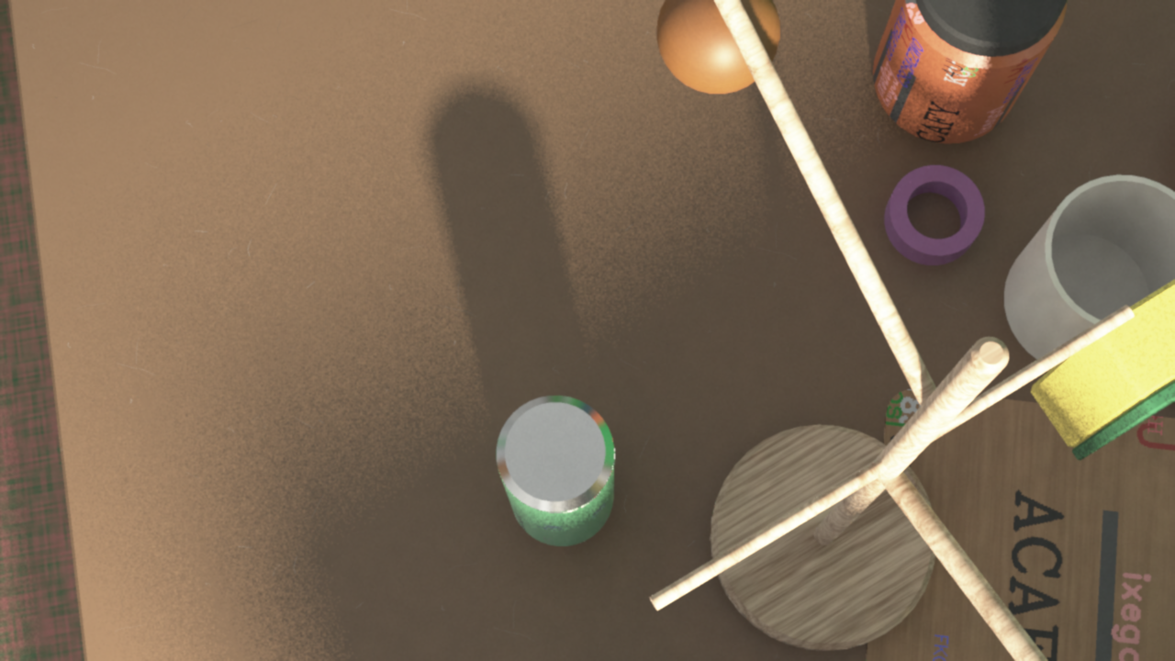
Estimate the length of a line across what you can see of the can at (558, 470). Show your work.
Real size ≈ 5.1 cm
Endpoints: (498, 470), (613, 470)
Apparent size = 613 - 498 = 115 px
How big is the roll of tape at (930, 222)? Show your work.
Real size ≈ 5.3 cm
Endpoints: (912, 259), (957, 170)
Apparent size = √((957 - 912)² + (259 - 170)²) = 100 px
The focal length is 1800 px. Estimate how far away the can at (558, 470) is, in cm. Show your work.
Distance from the camera = focal length · real size / apparent size = 1800 · 5.1 / 115 = 79.8 cm
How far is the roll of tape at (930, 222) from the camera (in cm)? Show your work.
Distance from the camera = focal length · real size / apparent size = 1800 · 5.3 / 100 = 95.4 cm
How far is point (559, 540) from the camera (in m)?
0.896
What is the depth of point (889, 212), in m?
0.949
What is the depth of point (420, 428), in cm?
94.0
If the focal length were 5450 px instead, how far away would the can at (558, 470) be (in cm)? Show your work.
Distance from the camera = focal length · real size / apparent size = 5450 · 5.1 / 115 = 241.7 cm
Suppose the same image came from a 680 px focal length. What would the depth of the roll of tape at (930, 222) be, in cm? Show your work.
Distance from the camera = focal length · real size / apparent size = 680 · 5.3 / 100 = 36.0 cm
